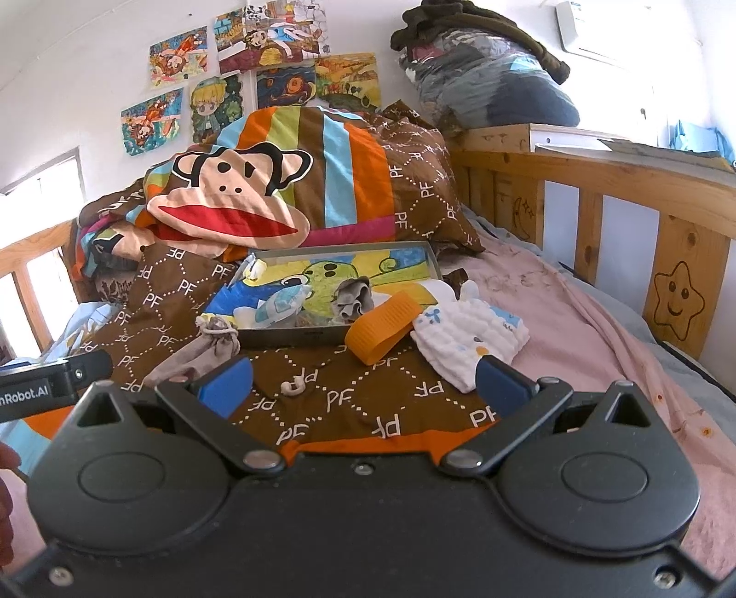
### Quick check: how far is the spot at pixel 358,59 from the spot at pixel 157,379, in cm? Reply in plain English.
The vector from the spot at pixel 358,59 to the spot at pixel 157,379 has a length of 139.1 centimetres.

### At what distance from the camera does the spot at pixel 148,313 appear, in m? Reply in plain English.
The spot at pixel 148,313 sits 0.528 metres from the camera.

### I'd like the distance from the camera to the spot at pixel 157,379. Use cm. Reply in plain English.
The range from the camera to the spot at pixel 157,379 is 33.9 centimetres.

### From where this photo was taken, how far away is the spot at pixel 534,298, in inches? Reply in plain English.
Relative to the camera, the spot at pixel 534,298 sits at a depth of 18.2 inches.

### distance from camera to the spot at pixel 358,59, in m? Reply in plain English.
The camera is separated from the spot at pixel 358,59 by 1.219 metres.

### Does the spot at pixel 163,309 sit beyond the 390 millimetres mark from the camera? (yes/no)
Yes

